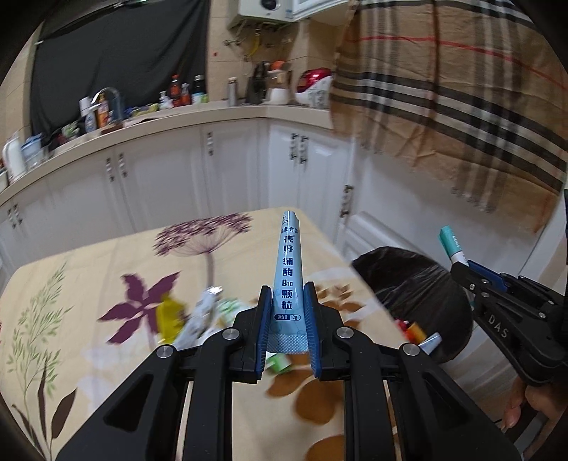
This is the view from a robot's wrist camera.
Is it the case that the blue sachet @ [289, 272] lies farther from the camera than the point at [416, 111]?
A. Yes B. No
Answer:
B
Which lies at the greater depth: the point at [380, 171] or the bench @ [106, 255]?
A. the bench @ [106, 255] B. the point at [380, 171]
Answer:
B
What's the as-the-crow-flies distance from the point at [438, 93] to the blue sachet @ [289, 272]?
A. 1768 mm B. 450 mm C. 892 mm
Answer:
B
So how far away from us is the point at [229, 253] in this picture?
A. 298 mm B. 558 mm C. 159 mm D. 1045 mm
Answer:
A
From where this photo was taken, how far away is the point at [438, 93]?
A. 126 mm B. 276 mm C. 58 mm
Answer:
B
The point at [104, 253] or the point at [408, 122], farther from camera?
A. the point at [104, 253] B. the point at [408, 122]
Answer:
B
